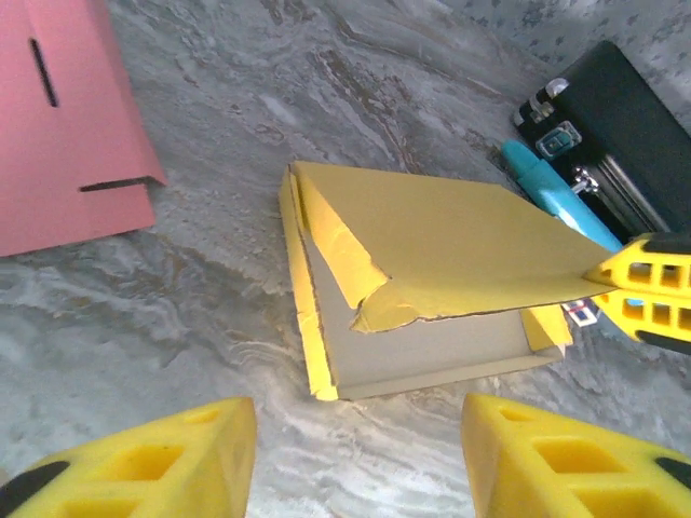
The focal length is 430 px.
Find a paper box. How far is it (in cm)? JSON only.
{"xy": [430, 281], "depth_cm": 17.4}
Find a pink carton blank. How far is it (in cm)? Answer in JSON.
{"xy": [66, 151], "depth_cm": 21.2}
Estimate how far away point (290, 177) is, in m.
0.259
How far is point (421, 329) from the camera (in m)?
0.301
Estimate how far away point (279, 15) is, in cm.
35.8
